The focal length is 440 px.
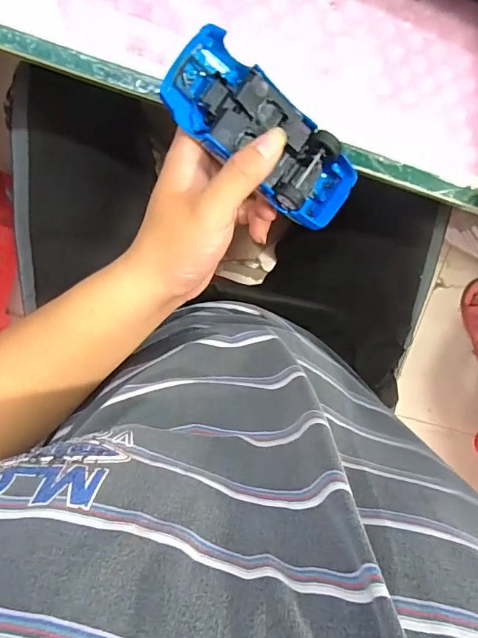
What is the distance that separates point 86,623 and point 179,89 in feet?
0.89

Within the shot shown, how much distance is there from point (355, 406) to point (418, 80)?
0.843ft

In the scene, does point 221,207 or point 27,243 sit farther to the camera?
point 27,243

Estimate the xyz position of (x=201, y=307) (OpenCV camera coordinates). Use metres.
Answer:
(-0.039, -0.012, 0.453)

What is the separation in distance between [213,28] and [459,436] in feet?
4.29

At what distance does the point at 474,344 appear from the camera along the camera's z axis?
1.19m

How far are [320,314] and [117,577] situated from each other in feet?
1.17

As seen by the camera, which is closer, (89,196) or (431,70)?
(431,70)

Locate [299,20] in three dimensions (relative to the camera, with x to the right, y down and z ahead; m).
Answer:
(0.045, -0.221, 0.326)

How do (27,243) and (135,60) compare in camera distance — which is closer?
(135,60)

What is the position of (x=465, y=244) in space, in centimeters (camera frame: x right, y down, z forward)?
(52.6, -17.3, 102.1)

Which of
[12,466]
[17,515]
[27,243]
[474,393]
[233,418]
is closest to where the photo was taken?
[17,515]

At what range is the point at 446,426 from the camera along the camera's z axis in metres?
1.27

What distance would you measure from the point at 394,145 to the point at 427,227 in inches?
8.57

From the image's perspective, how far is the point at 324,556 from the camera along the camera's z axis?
0.663 ft

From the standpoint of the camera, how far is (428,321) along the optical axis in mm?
1192

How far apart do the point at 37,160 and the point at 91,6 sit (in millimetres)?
214

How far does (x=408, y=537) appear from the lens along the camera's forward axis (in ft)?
0.70

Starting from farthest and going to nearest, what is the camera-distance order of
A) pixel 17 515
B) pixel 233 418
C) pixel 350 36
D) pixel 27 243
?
pixel 27 243
pixel 350 36
pixel 233 418
pixel 17 515

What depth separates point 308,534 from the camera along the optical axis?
0.22m

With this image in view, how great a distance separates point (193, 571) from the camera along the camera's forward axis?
18.4 cm

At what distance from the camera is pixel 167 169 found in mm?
276

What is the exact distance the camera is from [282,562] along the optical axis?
0.647 ft
